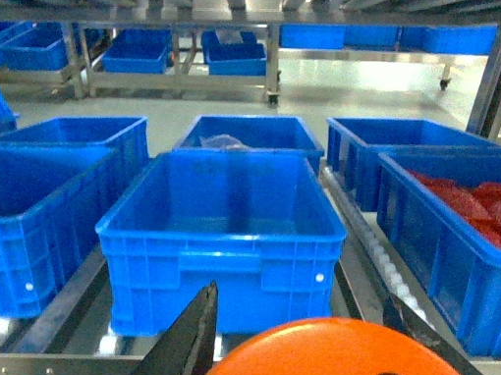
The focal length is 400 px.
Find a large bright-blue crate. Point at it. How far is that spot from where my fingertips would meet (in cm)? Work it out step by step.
Where the fingertips would meet: at (285, 297), depth ≈ 10.1 cm
Large bright-blue crate: at (247, 222), depth ≈ 91.1 cm
Forward = object depth - fingertip depth = 91.1 - 10.1 = 81.0 cm
Right of the fingertips ≈ -1.7 cm
Down from the fingertips ≈ 1.0 cm
Total distance = √(forward² + right² + down²) = √(81.0² + (-1.7)² + 1.0²) = 81.0 cm
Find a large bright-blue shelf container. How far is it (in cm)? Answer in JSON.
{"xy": [0, 194], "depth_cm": 93.5}
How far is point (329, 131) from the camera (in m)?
1.276
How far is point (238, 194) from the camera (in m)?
0.903
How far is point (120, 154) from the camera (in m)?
1.016
